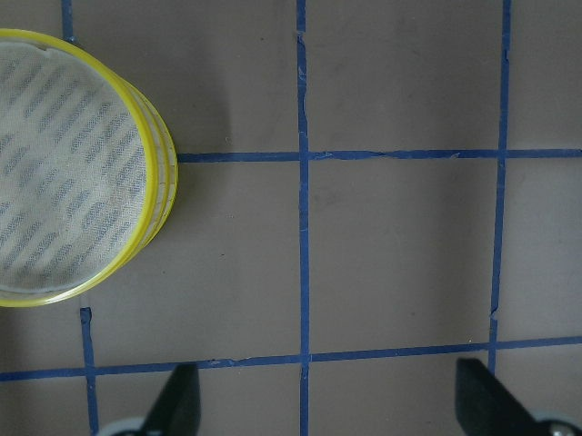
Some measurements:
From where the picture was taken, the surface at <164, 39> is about 446 millimeters away.
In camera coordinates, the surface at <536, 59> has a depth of 491 millimeters.
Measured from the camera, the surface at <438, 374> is 527 millimeters away.
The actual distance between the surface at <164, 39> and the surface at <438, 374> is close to 505 millimeters.
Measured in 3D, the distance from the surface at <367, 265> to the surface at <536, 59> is 310 millimeters.
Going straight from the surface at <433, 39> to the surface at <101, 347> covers 510 millimeters.
